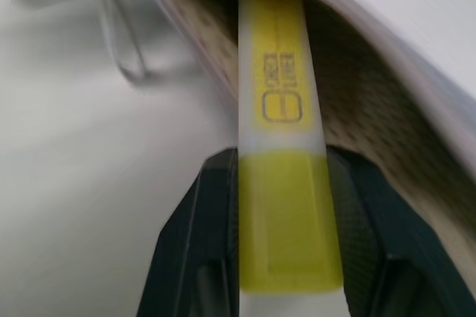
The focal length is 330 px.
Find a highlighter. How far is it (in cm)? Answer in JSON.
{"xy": [280, 188], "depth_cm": 8.4}
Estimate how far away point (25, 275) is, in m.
0.115
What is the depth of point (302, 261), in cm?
7.5
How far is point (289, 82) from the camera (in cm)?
10.3
